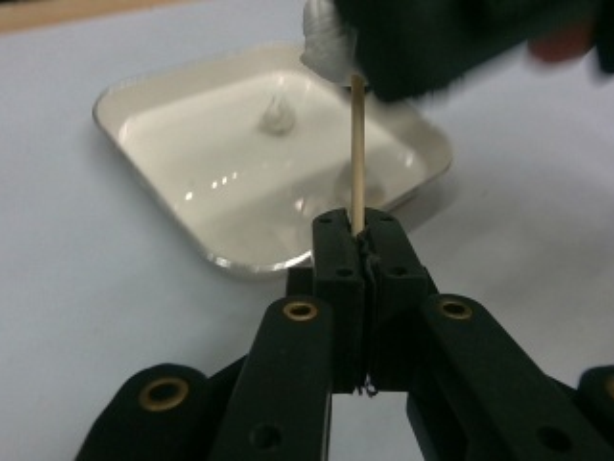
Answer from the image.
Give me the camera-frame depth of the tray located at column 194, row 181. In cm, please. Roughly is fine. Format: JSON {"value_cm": 21}
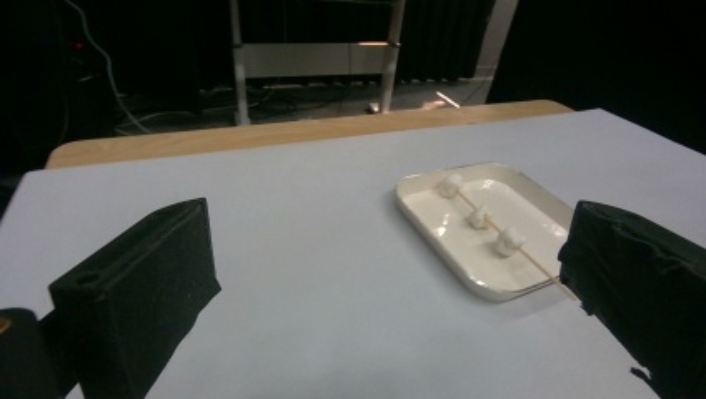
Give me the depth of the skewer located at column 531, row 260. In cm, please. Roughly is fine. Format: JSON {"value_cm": 29}
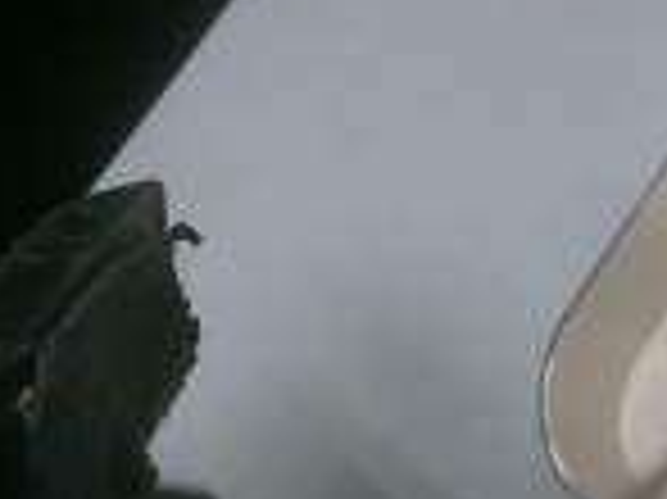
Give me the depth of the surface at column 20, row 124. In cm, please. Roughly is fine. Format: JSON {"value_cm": 79}
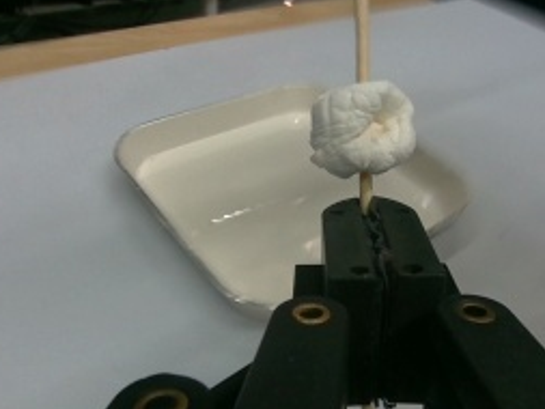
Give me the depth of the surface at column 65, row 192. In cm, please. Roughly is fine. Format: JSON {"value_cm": 25}
